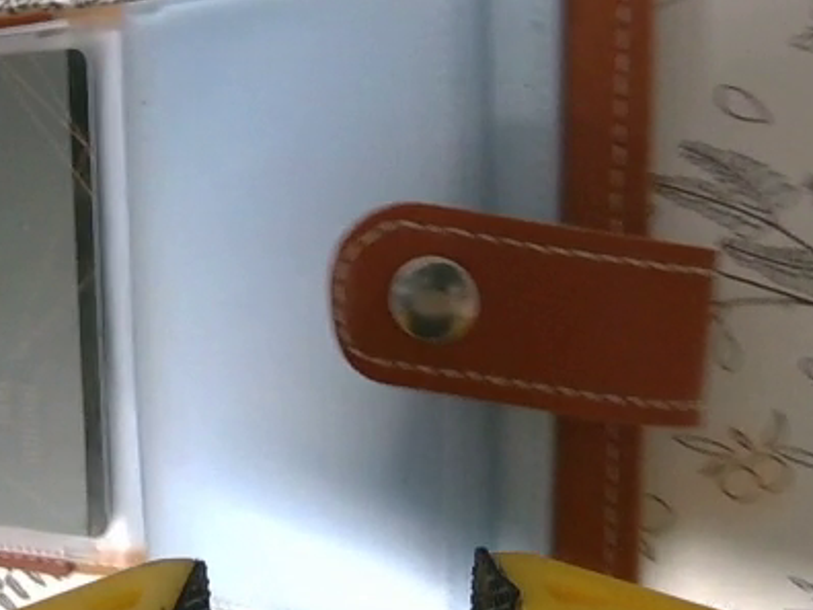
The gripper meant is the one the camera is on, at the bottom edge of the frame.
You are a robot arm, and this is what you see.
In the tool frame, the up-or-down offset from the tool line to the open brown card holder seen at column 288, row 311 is 18 millimeters up.
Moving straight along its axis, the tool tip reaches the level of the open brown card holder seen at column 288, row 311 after 38 millimeters.
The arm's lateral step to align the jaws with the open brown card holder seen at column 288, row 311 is 7 millimeters left.
